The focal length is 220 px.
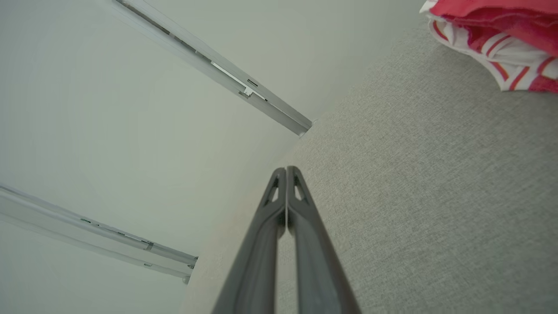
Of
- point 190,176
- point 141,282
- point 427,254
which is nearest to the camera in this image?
point 427,254

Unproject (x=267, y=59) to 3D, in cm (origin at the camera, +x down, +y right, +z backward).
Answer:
(-29.3, -3.1, -65.0)

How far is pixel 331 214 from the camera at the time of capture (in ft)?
0.817

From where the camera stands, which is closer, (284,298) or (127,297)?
(284,298)

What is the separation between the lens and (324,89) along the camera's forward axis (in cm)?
69.7

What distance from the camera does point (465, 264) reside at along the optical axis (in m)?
0.132

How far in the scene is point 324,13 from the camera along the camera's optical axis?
0.580 m

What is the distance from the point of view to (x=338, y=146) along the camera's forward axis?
307 millimetres

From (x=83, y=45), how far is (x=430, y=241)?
0.965 metres

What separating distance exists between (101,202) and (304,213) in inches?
51.60

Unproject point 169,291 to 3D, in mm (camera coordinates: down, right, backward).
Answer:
(718, -574, -1112)

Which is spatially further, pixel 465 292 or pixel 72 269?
pixel 72 269

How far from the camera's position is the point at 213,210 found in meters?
1.046

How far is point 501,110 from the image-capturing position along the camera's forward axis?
0.503 ft

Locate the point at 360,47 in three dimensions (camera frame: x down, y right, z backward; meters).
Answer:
(-0.319, 0.242, -0.624)

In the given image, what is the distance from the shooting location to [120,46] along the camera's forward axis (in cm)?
64.8

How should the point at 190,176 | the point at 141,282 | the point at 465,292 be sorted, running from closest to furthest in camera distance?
1. the point at 465,292
2. the point at 190,176
3. the point at 141,282

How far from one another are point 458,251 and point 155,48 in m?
0.814

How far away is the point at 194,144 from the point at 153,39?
37.3cm

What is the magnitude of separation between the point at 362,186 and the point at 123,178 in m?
1.055

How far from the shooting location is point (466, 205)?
0.479 ft

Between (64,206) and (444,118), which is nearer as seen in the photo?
(444,118)

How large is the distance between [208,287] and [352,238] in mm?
384
